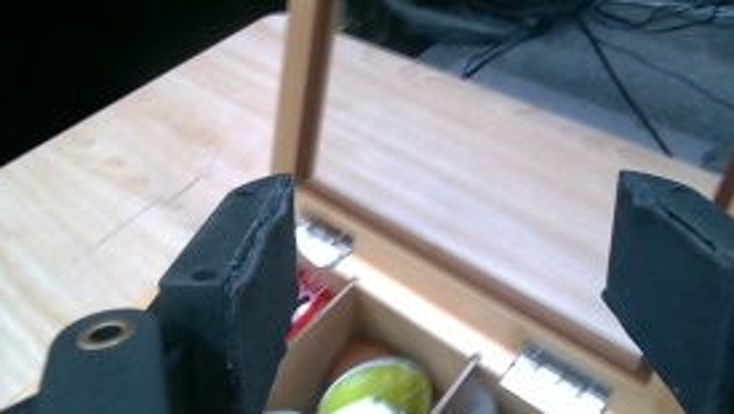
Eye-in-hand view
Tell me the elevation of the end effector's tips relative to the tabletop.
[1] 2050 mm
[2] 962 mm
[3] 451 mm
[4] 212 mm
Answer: 4
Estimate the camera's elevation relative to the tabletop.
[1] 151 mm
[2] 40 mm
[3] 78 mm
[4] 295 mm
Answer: 4
